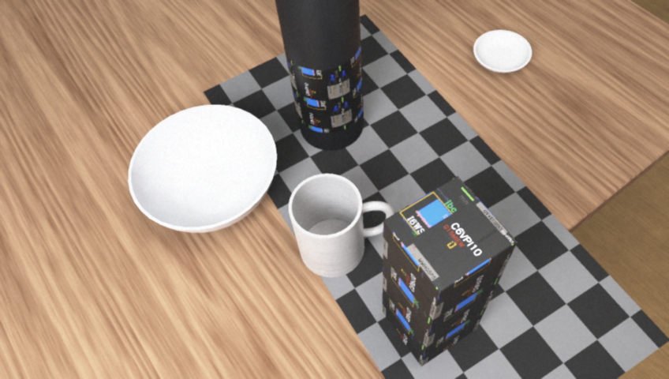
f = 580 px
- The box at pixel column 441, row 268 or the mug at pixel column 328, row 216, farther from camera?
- the mug
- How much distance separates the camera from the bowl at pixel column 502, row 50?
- 83.2 cm
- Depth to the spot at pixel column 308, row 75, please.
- 64.5 cm
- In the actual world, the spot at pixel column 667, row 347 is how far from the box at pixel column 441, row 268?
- 110.0 cm
